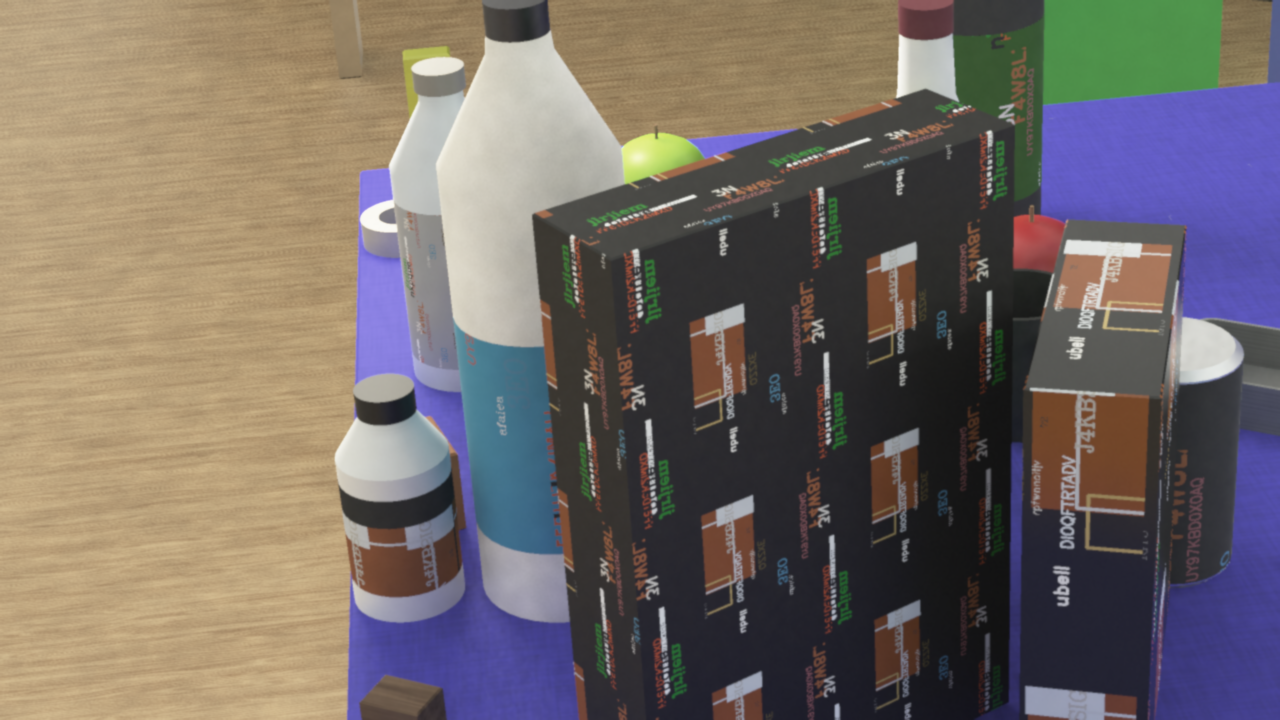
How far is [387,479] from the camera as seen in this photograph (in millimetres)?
1135

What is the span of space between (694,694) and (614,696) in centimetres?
3.4

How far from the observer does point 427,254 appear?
1.353 metres

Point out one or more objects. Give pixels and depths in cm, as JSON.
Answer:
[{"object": "bottle", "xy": [398, 506], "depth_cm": 114.2}]

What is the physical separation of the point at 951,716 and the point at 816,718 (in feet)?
0.273

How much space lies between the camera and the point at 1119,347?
95.1 centimetres

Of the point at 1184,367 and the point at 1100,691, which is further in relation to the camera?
the point at 1184,367

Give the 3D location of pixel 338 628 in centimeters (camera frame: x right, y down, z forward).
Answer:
(-37.0, 33.0, 285.6)

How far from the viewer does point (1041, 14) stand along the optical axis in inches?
57.17

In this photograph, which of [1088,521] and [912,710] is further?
[912,710]

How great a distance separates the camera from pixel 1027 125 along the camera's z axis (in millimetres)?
1471

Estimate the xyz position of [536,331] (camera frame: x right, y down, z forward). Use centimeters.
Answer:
(-4.8, -1.3, 108.9)

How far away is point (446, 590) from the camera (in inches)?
46.29

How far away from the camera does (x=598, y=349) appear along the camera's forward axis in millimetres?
886

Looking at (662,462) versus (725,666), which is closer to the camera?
(662,462)

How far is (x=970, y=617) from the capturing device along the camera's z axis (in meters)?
1.042

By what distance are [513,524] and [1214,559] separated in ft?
1.137

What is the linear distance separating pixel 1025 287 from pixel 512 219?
0.377m
